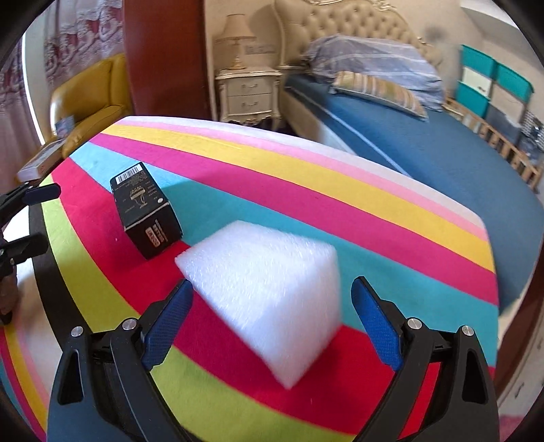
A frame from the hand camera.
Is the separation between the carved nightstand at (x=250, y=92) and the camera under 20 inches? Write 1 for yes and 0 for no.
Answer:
0
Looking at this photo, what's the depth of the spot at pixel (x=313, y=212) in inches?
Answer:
7.3 inches
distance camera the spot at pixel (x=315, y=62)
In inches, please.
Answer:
44.6 inches
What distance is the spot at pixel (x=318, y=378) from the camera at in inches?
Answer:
3.9 inches
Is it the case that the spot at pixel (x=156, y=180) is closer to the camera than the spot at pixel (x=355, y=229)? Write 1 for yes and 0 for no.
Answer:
0
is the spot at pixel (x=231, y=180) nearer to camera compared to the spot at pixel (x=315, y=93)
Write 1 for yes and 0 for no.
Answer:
1
